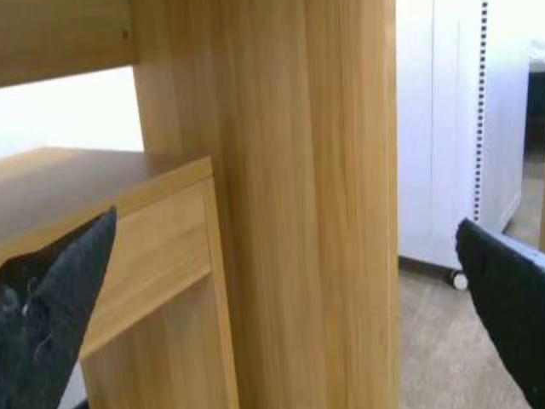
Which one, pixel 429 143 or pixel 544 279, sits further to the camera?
pixel 429 143

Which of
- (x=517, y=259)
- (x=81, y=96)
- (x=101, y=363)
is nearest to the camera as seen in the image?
(x=517, y=259)

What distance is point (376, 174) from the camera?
40.1 cm

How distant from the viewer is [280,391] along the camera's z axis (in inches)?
21.47

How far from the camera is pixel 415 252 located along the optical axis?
118.7 cm

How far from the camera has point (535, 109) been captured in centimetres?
212.6

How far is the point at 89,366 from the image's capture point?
679 millimetres

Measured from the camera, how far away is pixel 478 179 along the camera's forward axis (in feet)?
3.438

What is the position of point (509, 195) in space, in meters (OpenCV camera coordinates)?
(0.703, -0.019, 1.269)

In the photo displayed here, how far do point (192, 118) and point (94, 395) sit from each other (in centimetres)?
41.7

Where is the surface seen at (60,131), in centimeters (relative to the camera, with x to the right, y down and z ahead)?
(-39.8, -10.2, 76.6)

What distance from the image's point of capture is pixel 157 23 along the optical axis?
1.750ft

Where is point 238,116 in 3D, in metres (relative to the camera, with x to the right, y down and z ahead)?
(-0.041, -0.076, 0.483)

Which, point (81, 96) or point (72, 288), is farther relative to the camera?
point (81, 96)

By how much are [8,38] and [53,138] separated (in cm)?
32.7

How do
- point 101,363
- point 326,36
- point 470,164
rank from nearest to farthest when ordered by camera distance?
point 326,36
point 101,363
point 470,164

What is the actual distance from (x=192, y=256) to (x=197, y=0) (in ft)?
0.748

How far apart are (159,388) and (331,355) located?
23.9cm

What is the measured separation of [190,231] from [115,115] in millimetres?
545

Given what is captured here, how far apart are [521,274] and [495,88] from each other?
1.094m

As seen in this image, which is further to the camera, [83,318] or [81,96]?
[81,96]

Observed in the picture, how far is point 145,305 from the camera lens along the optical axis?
36.6 centimetres

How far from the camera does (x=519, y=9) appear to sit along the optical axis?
3.690 feet
